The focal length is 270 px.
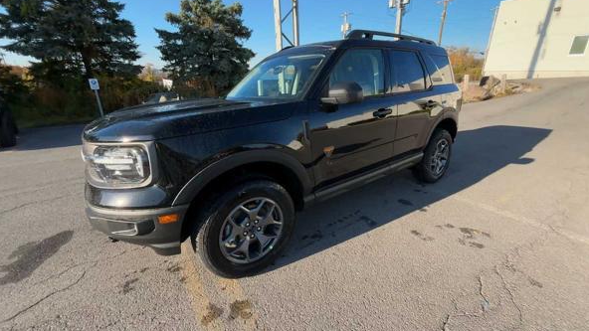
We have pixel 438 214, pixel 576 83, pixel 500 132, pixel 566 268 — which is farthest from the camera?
pixel 576 83

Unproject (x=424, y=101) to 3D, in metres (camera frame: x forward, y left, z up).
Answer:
(3.53, -1.72, 0.84)

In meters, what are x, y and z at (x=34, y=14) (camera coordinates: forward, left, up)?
(12.43, 11.83, 6.89)

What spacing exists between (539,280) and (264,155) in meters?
2.45

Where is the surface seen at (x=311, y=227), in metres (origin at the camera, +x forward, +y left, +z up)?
(3.02, -0.20, -0.69)

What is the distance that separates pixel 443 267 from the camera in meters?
2.32

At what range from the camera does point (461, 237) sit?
276 cm

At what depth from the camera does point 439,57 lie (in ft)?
13.0

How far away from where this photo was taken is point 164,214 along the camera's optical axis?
6.04 feet

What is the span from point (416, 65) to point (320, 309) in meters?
3.16

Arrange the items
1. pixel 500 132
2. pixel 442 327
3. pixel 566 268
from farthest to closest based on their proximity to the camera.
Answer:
1. pixel 500 132
2. pixel 566 268
3. pixel 442 327

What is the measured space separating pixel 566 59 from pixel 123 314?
3481cm

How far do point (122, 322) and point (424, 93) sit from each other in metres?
3.93

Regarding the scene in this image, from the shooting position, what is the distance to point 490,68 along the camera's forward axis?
29073 millimetres

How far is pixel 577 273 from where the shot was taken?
223 cm

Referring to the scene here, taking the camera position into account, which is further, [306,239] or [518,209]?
[518,209]

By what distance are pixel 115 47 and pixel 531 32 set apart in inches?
1359

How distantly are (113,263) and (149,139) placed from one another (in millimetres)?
1490

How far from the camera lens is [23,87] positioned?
13.3 metres

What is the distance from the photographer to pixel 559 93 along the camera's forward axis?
47.4ft

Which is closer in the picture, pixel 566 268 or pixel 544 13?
pixel 566 268

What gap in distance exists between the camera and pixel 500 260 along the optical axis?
7.86 feet

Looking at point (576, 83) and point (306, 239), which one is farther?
point (576, 83)
